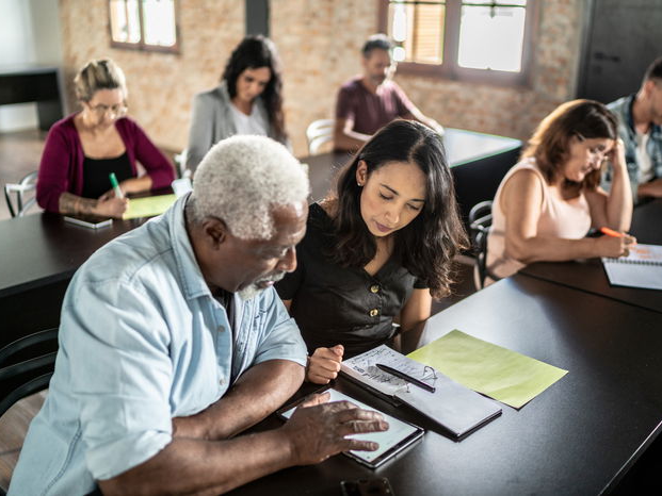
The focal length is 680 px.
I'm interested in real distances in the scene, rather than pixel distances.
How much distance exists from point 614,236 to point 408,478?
167 centimetres

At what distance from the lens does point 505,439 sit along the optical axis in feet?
4.79

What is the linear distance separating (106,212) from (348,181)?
1.37 m

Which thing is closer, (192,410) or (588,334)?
(192,410)

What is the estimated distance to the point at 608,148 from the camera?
2661 mm

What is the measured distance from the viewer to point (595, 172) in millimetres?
2898

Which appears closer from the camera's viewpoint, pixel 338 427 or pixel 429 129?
pixel 338 427

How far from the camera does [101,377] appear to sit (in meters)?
1.16

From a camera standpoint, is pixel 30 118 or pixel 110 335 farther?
pixel 30 118

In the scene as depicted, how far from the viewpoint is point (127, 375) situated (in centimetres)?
116

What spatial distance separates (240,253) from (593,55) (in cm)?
433

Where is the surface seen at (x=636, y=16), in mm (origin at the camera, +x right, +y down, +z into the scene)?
(2083, -1579, 4574)

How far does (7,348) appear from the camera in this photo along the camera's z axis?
1.64 metres

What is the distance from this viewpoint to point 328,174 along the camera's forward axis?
374 cm

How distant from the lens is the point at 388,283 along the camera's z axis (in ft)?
6.74

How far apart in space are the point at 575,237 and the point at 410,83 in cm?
346

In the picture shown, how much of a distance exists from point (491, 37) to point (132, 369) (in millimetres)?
4954

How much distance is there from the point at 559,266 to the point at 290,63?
4.75 m

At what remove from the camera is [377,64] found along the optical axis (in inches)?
184

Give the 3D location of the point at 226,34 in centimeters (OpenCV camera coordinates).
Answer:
(-109, -224, 713)

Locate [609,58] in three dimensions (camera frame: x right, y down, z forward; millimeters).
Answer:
(1977, -1353, 4779)

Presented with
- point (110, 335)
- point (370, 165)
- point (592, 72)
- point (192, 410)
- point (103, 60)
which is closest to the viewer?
point (110, 335)

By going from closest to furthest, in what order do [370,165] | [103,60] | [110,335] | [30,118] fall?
1. [110,335]
2. [370,165]
3. [103,60]
4. [30,118]
